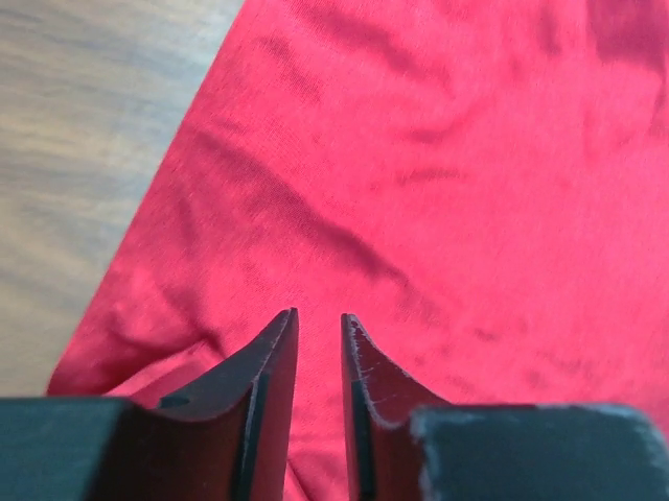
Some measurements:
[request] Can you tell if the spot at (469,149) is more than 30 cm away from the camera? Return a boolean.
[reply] False
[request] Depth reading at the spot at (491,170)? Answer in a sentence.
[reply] From the lens, the spot at (491,170) is about 18 cm away.
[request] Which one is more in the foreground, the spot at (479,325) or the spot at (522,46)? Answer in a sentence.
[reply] Looking at the spot at (479,325) and the spot at (522,46), what sits nearer the lens is the spot at (522,46).
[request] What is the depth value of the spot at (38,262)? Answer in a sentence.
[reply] In camera coordinates, the spot at (38,262) has a depth of 19 cm.
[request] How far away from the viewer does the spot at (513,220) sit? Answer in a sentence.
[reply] The distance from the camera to the spot at (513,220) is 19 cm.
